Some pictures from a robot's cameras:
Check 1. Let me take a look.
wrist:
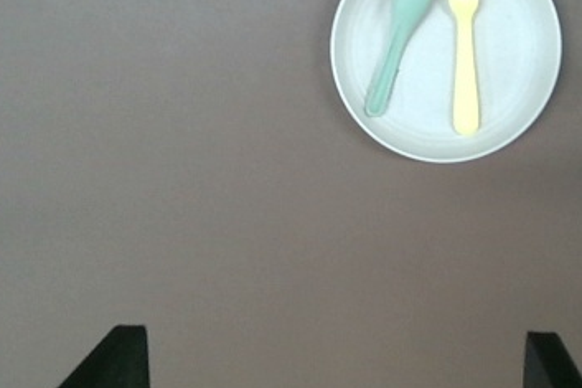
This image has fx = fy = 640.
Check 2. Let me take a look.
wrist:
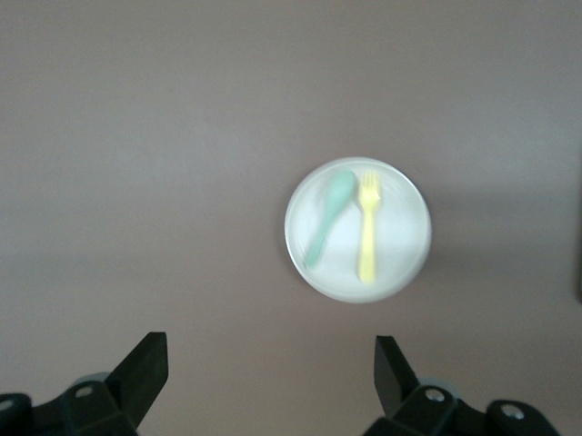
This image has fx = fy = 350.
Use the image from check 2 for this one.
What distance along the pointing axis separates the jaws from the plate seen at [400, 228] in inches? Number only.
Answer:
13.8
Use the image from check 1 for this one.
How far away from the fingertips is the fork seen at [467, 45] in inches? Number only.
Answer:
17.2
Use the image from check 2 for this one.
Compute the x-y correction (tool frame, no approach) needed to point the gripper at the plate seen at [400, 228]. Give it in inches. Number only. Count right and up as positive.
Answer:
[6.4, 0.9]
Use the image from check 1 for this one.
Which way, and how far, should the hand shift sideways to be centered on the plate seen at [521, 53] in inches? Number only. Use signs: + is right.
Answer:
5.5
